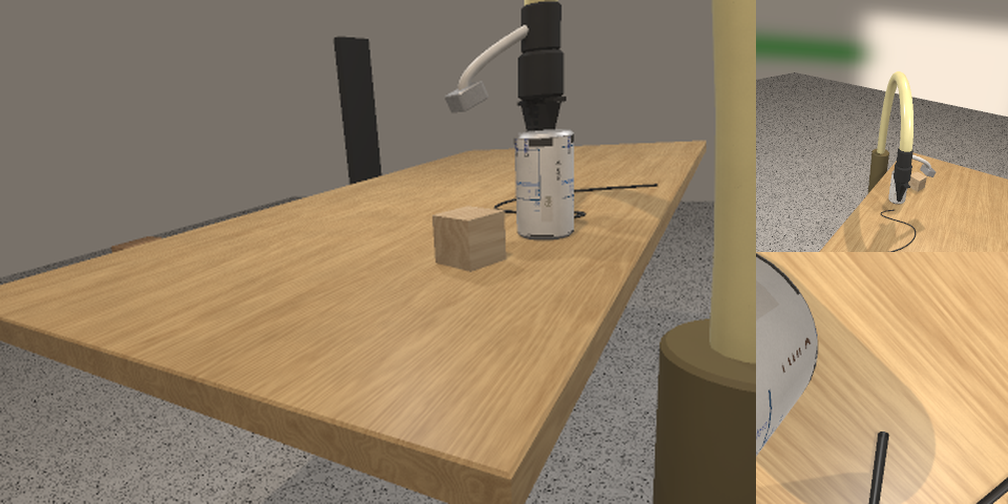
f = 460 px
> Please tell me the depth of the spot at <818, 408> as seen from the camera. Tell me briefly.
Somewhere near 181 millimetres.
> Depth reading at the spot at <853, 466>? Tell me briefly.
Maybe 190 millimetres.
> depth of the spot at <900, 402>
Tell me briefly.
Looks like 175 millimetres.
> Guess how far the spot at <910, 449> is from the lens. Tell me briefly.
Depth: 183 millimetres.
